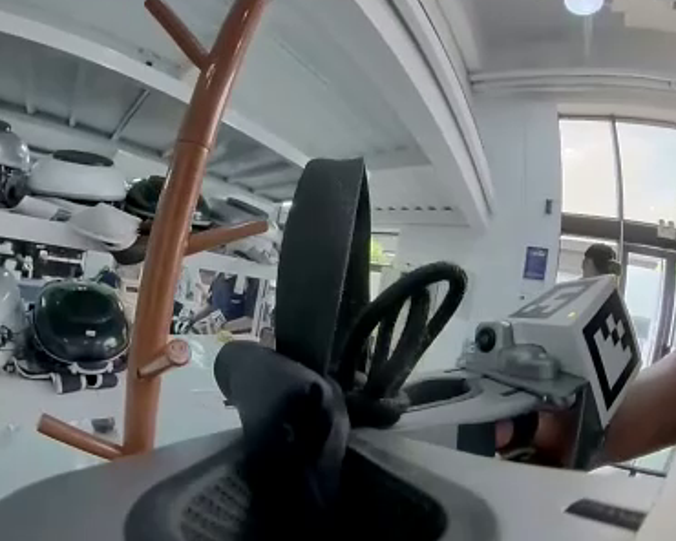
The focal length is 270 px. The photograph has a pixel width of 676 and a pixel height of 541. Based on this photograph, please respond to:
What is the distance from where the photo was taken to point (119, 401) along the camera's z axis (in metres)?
0.570

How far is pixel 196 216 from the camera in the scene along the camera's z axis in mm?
830

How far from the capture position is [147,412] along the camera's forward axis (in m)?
0.204

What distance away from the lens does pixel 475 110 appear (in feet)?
14.971

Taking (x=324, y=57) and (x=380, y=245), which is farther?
(x=380, y=245)

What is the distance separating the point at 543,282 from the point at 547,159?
202.8 cm

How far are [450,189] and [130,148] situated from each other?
3.048 meters

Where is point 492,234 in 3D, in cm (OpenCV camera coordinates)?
(249.1, -59.9, 424.2)

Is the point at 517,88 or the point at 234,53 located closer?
the point at 234,53

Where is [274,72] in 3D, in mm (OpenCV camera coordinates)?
(-469, -1606, 1955)

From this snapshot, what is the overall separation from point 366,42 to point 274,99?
130.4cm

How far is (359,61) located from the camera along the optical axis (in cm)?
143.2

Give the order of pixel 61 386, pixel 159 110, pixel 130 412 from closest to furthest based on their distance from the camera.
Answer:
pixel 130 412
pixel 61 386
pixel 159 110

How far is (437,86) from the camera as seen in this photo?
6.307 ft

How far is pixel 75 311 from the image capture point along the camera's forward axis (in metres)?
0.602

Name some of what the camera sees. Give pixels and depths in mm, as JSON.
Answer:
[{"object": "black strap", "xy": [324, 265], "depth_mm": 101}]

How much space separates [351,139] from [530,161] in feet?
10.716

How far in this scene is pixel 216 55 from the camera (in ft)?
0.708
